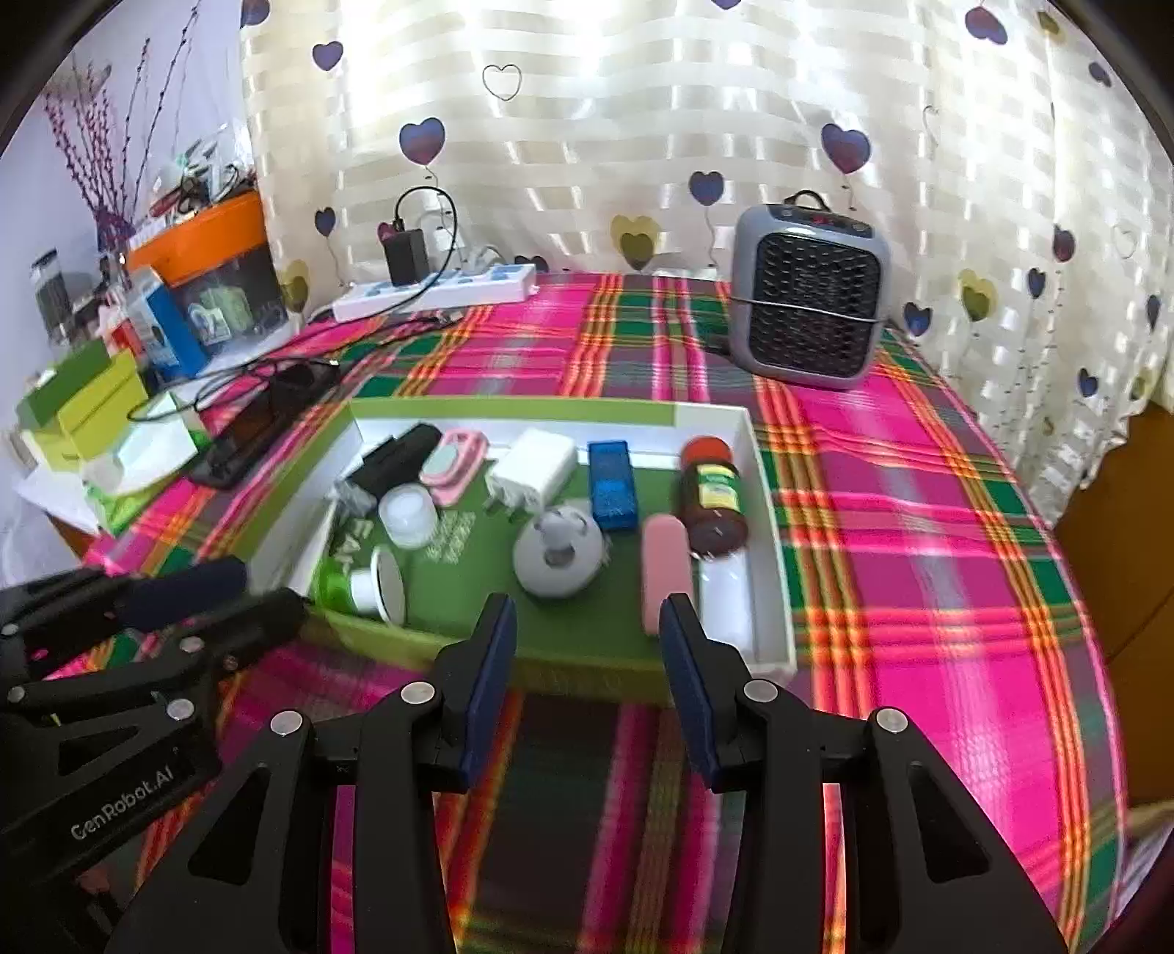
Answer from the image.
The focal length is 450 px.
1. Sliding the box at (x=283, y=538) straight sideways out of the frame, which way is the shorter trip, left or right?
left
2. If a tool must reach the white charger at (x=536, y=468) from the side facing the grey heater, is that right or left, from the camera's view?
right
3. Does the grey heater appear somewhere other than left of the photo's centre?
yes
